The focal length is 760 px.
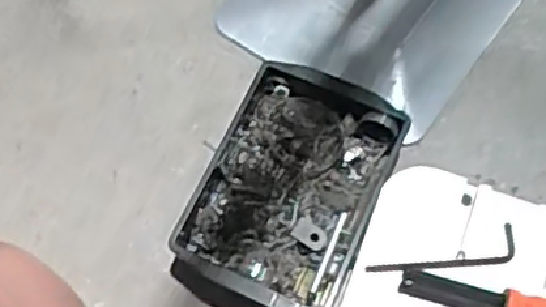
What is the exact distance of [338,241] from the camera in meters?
0.793

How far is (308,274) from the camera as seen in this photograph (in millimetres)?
795

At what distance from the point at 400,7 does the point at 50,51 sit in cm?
43.8

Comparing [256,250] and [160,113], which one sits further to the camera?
[160,113]

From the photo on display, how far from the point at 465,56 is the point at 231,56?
28.7 centimetres

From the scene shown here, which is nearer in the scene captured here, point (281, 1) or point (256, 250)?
point (256, 250)

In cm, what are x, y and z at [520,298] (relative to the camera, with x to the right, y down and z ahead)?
(21.8, 12.8, 69.0)

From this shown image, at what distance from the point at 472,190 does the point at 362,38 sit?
0.263m

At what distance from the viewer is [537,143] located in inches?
34.51

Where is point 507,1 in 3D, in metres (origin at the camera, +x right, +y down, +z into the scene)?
(0.291, -0.189, 0.963)

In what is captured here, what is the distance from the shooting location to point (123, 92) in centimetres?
91.7

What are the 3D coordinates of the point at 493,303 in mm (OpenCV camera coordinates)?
(196, 134, 695)

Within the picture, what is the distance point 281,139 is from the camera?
83.2cm

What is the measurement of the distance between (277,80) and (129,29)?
0.781ft

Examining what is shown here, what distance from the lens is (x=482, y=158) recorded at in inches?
34.58

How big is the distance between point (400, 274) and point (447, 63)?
0.336m

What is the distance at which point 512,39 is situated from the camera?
0.976 meters

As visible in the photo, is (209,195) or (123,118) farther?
(123,118)

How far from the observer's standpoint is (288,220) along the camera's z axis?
0.798 meters

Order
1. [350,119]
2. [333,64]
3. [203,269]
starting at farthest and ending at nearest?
[333,64] > [350,119] > [203,269]

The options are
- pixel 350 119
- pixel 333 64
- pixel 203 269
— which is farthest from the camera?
pixel 333 64

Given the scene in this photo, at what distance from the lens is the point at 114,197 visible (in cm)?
87.5

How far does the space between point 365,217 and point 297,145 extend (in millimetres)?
110
